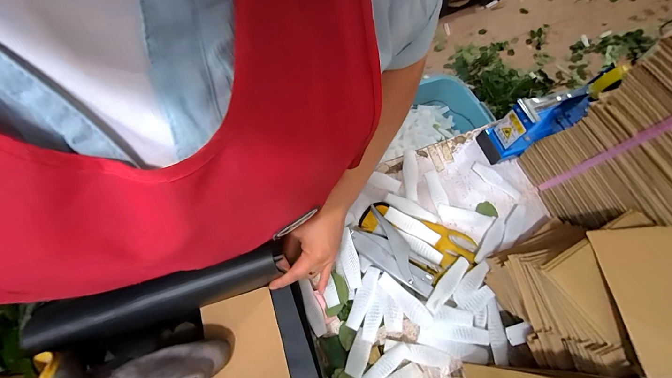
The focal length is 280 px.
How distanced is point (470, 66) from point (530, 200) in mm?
1514

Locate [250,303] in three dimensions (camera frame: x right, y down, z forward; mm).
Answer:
(-105, 140, 346)

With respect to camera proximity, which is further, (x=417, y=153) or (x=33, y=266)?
(x=417, y=153)

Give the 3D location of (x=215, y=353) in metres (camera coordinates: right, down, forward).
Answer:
(-0.126, 0.173, 0.296)

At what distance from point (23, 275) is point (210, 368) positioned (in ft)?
0.652

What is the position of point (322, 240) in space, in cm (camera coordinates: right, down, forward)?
(-1.6, 6.1, 33.4)

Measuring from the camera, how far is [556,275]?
29.9 centimetres

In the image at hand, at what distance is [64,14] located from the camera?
0.371 feet

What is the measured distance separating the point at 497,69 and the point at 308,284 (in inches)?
75.48

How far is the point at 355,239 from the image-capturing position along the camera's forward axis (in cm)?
42.9

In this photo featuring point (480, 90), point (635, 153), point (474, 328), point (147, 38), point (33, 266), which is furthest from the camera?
point (480, 90)

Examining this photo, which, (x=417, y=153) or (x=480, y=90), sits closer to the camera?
(x=417, y=153)

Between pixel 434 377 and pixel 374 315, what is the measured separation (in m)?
0.114

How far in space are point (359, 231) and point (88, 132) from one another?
351 millimetres

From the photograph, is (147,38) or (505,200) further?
(505,200)

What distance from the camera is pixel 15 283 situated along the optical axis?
159mm

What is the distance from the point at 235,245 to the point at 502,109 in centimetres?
170.9

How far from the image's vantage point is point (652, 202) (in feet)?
1.059

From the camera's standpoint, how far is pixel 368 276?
418 millimetres

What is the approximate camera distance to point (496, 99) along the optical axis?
1.560 m

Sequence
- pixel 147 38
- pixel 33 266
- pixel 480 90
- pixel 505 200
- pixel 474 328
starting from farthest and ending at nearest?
pixel 480 90, pixel 505 200, pixel 474 328, pixel 33 266, pixel 147 38

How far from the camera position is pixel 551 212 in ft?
1.535

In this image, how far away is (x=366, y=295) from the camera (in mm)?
409
